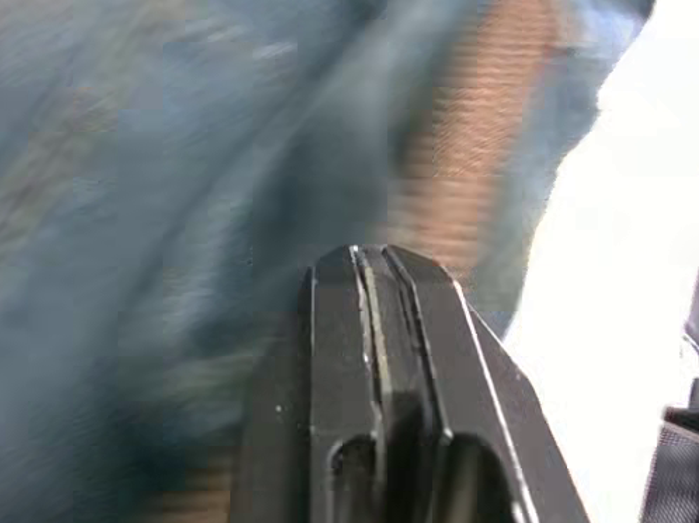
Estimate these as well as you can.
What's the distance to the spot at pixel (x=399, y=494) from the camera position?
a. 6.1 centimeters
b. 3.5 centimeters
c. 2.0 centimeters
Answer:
a.
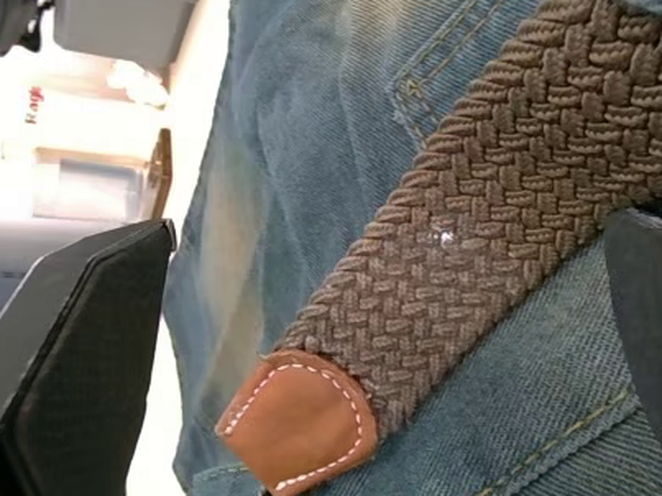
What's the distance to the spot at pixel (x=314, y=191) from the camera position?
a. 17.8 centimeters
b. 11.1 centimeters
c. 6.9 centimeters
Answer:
a.
